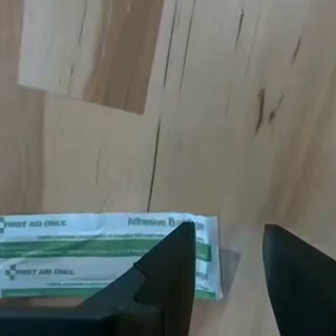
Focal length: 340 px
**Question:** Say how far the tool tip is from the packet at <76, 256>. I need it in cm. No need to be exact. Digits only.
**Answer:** 7

